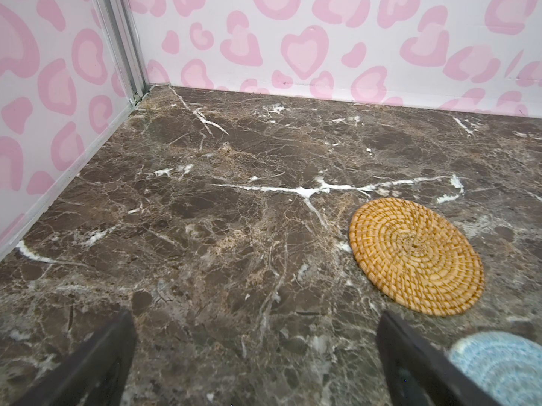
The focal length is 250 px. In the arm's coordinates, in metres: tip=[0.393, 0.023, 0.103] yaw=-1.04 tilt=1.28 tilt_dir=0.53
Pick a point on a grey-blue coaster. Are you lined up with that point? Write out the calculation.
Grey-blue coaster: at (510, 365)
Spot straight below the gripper: (248, 385)
Offset right in the image ≈ 0.170 m
Offset up in the image ≈ 0.007 m
Image right, in the arm's axes = (cos(yaw), sin(yaw)) = (cos(-1.04), sin(-1.04)) = (0.506, -0.862)
Image up, in the arm's axes = (-sin(yaw), cos(yaw)) = (0.862, 0.506)
Move = offset right · image right + offset up · image up = 0.170 · (0.506, -0.862) + 0.007 · (0.862, 0.506) = (0.092, -0.143) m
New position = tip + move = (0.393, 0.023) + (0.092, -0.143) = (0.485, -0.120) m
Length of the move = √(0.092² + (-0.143)²) = 0.170 m
Lined up (within 0.02 m)? 0.170 ≥ 0.02, so no
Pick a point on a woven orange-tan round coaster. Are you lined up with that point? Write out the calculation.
Woven orange-tan round coaster: at (415, 254)
Spot straight below the gripper: (248, 385)
Offset right in the image ≈ 0.143 m
Offset up in the image ≈ 0.083 m
Image right, in the arm's axes = (cos(yaw), sin(yaw)) = (cos(-1.04), sin(-1.04)) = (0.506, -0.862)
Image up, in the arm's axes = (-sin(yaw), cos(yaw)) = (0.862, 0.506)
Move = offset right · image right + offset up · image up = 0.143 · (0.506, -0.862) + 0.083 · (0.862, 0.506) = (0.144, -0.081) m
New position = tip + move = (0.393, 0.023) + (0.144, -0.081) = (0.537, -0.058) m
Length of the move = √(0.144² + (-0.081)²) = 0.165 m
Lined up (within 0.02 m)? 0.165 ≥ 0.02, so no
